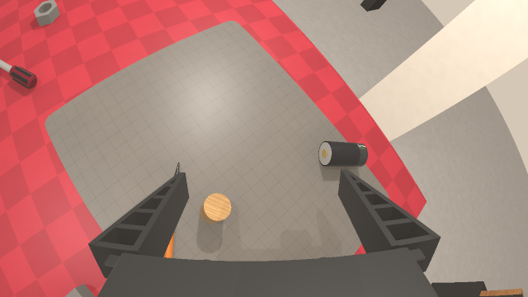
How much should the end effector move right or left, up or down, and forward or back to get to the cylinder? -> 4.4 cm left, 6.7 cm down and 7.8 cm forward
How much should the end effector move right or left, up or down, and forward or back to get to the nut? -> 32.3 cm left, 16.8 cm up and 18.9 cm forward
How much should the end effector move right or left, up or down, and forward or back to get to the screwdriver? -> 31.3 cm left, 8.1 cm up and 11.6 cm forward
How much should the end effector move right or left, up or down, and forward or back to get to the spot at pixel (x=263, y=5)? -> 0.4 cm right, 16.7 cm up and 36.0 cm forward
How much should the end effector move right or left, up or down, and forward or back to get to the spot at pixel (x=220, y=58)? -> 5.8 cm left, 6.7 cm up and 24.3 cm forward
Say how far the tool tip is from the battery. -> 20.3 cm
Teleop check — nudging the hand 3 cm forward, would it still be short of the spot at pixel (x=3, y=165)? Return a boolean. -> True
